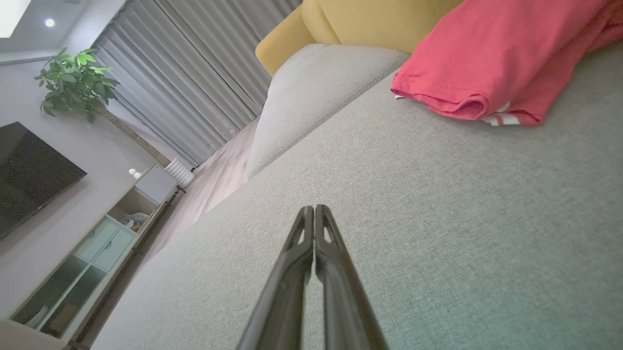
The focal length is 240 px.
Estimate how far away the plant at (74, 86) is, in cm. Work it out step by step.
True span ≈ 73.6 cm
Edge pixels: (48, 114), (96, 65)
Apparent span = √((96 - 48)² + (114 - 65)²) = 69 px
Depth = focal length × true span / apparent span = 240 × 73.6 / 69 = 256.0 cm
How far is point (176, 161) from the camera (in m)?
3.211
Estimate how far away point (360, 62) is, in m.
0.665
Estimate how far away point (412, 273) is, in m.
0.155
